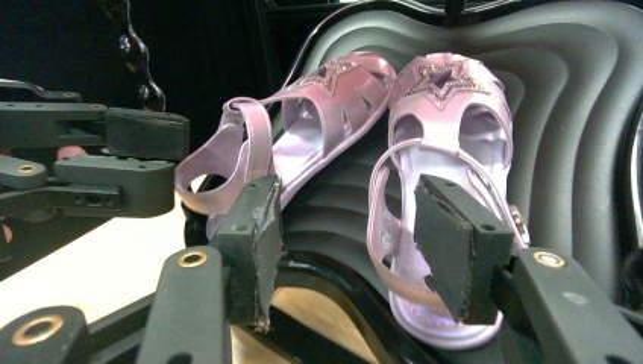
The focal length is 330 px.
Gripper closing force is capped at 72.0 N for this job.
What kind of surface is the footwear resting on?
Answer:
It is resting on a dark grey, ridged surface with a glossy black rim.
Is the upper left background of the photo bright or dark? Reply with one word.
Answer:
Dark
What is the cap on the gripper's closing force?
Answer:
72.0 N
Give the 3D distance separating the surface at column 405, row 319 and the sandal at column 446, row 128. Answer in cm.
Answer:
9.6 centimeters.
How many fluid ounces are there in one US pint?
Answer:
There are 16 US fluid ounces in one US pint.
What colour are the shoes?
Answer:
Shiny pale pink
